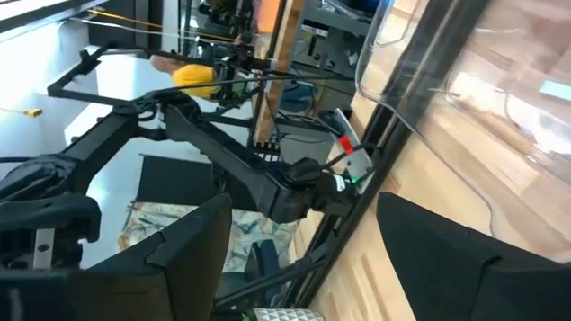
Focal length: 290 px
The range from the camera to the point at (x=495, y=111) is 268mm.
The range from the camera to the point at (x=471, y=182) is 283mm.
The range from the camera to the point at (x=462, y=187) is 292mm.
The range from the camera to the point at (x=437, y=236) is 73mm.
